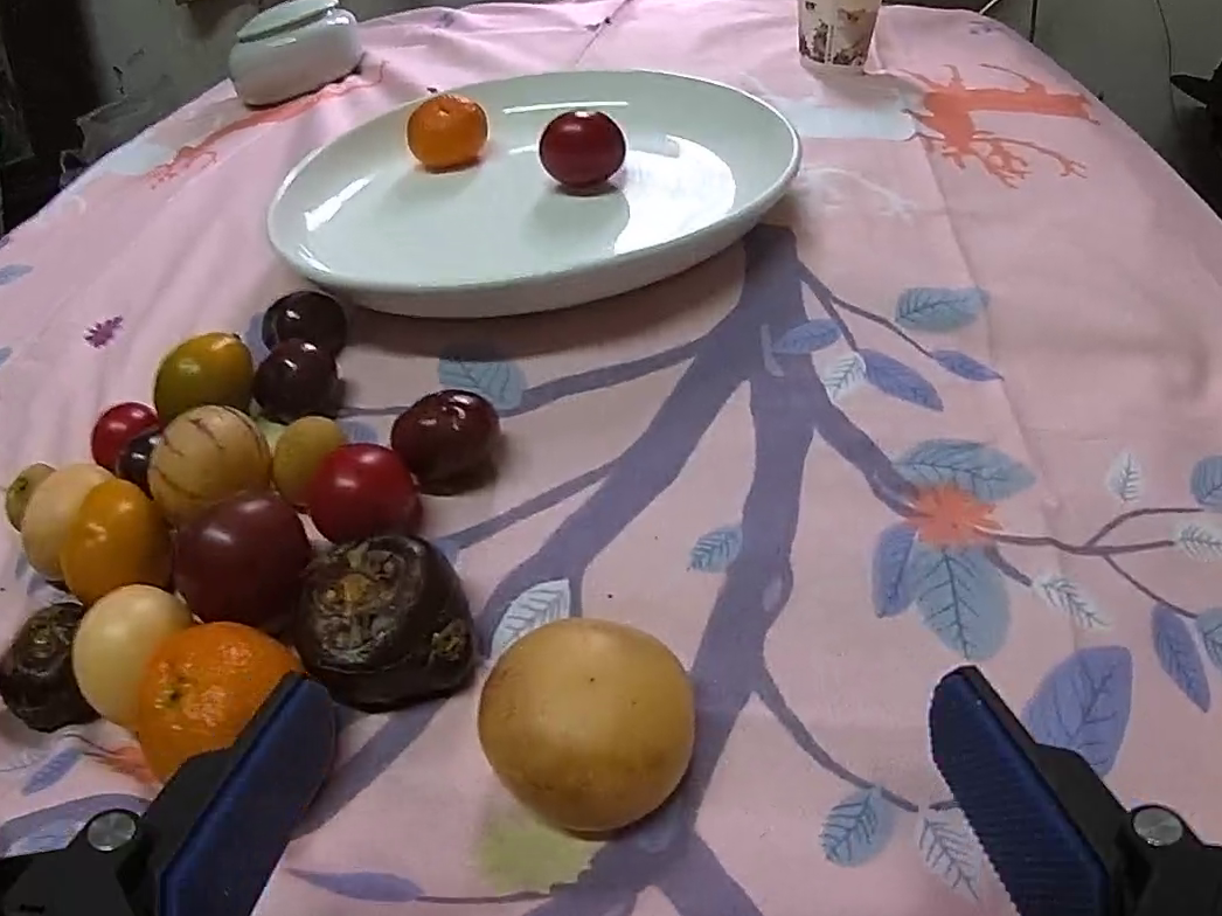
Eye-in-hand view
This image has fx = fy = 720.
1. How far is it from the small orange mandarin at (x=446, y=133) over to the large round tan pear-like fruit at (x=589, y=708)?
32.6 cm.
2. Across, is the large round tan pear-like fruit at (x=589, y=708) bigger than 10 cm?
Nope.
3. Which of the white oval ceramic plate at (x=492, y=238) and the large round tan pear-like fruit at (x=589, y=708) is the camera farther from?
The white oval ceramic plate.
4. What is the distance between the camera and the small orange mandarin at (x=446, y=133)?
34.6 cm.
